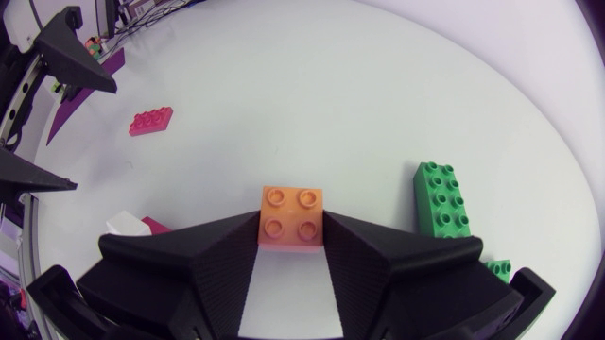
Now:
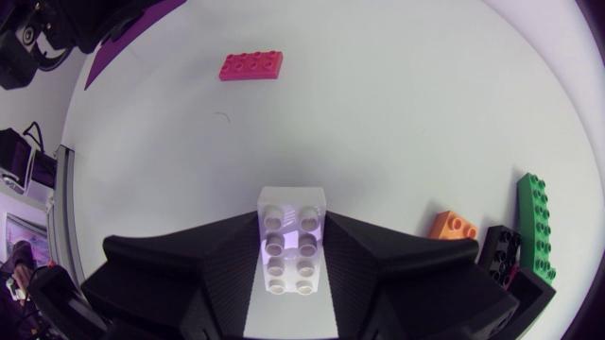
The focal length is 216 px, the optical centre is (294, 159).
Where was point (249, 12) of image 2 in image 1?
[161, 74]
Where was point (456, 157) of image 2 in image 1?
[314, 168]
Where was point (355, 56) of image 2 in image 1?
[227, 98]
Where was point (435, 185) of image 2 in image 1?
hidden
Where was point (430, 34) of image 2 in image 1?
[308, 59]
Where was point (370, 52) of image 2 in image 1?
[240, 92]
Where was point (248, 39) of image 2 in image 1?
[154, 99]
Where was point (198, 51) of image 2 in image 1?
[122, 112]
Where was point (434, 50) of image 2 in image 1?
[307, 73]
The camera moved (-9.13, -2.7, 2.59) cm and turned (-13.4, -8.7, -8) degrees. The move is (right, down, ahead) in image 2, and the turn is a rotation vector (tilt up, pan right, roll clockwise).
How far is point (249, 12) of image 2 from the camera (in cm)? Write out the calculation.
Same point in image 1: (161, 74)
Lens distortion: too large to triangulate
Depth ~ 25.8 cm
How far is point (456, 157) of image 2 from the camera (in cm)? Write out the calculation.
Same point in image 1: (314, 168)
Lens distortion: too large to triangulate
Depth ~ 14.3 cm
